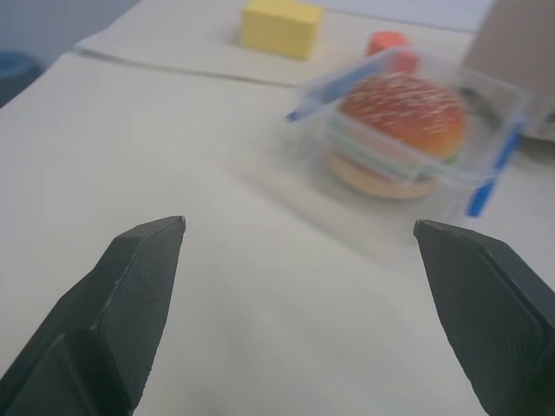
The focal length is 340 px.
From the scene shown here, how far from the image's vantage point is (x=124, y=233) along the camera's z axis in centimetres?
7.9

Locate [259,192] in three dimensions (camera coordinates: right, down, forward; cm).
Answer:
(-1.2, -1.1, 23.4)

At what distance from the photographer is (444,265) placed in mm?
85

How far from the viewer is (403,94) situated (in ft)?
0.772

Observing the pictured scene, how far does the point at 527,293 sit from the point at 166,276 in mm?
77

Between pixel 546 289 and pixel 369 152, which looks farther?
pixel 369 152

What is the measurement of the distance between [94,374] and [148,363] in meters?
0.014

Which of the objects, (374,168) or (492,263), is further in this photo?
(374,168)

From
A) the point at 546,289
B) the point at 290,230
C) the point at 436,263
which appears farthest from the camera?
the point at 290,230

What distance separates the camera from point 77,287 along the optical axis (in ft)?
0.204

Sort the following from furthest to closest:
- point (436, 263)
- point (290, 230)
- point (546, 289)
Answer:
1. point (290, 230)
2. point (436, 263)
3. point (546, 289)

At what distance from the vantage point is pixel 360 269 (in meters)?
0.194

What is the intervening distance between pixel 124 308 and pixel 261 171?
0.638ft

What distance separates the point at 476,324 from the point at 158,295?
0.070 m

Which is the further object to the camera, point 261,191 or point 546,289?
point 261,191

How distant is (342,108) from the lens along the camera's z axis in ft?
0.800

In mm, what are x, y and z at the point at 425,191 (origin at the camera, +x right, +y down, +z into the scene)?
(106, -13, 244)

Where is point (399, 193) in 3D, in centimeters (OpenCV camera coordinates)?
(8.5, -1.1, 24.0)

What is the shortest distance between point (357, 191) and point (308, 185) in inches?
1.43

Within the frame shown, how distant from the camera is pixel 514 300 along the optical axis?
61mm

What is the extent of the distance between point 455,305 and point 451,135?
17.8cm

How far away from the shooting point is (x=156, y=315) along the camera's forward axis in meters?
0.077

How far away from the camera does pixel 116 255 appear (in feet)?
0.227
